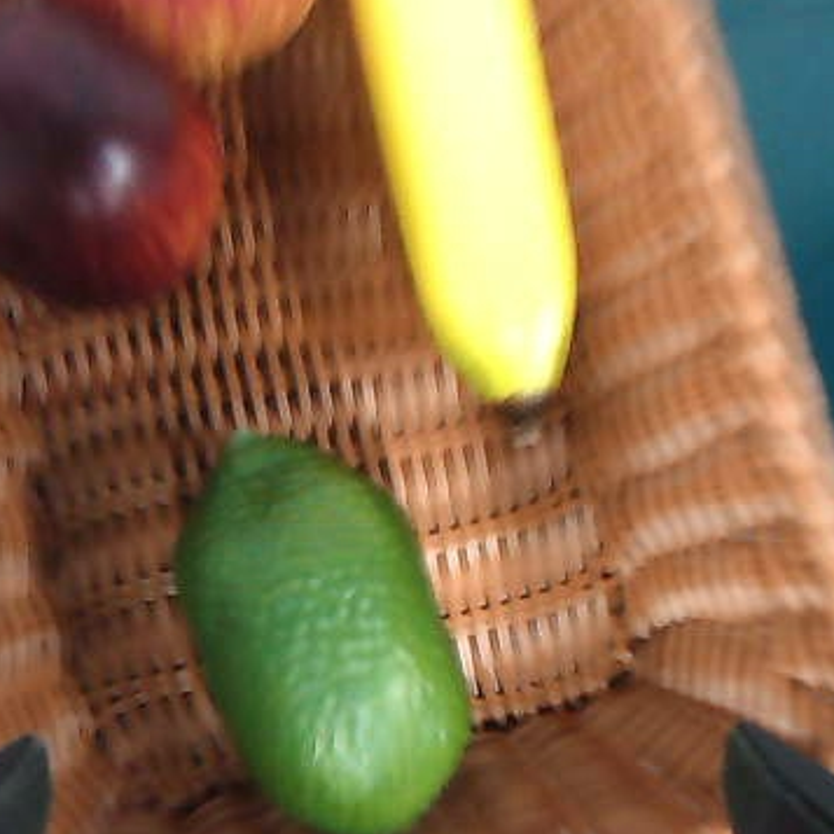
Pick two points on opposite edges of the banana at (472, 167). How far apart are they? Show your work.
True span ≈ 4.0 cm
Edge pixels: (390, 183), (559, 151)
Span in pixels = sqrt((559 - 390)^2 + (183 - 151)^2) = 172 px
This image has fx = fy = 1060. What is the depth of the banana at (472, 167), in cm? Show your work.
Distance from the camera = focal length * true span / span in pixels = 1060 * 4.0 / 172 = 24.7 cm
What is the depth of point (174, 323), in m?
0.262
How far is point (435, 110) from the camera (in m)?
0.238
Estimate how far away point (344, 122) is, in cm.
27.4
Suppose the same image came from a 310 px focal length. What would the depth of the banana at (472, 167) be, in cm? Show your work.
Distance from the camera = focal length * true span / span in pixels = 310 * 4.0 / 172 = 7.2 cm
